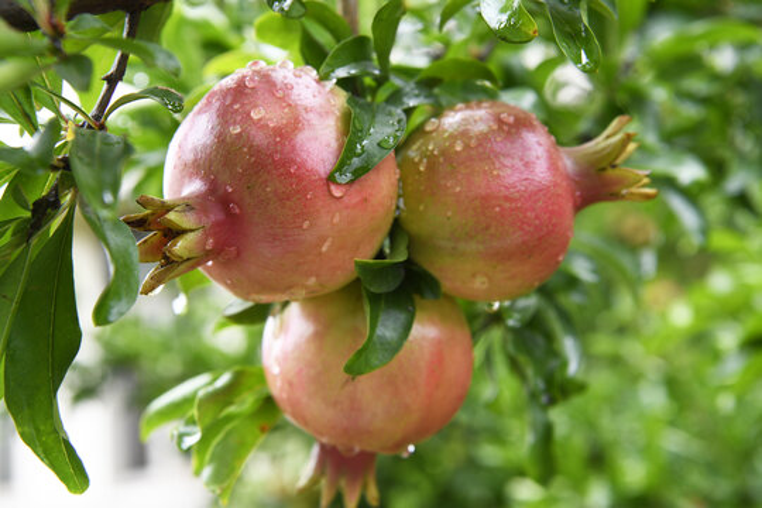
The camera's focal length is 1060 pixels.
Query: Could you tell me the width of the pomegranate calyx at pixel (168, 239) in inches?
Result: 1.1
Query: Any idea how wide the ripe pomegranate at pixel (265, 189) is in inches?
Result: 3.2
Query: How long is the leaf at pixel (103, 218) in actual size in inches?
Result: 2.3
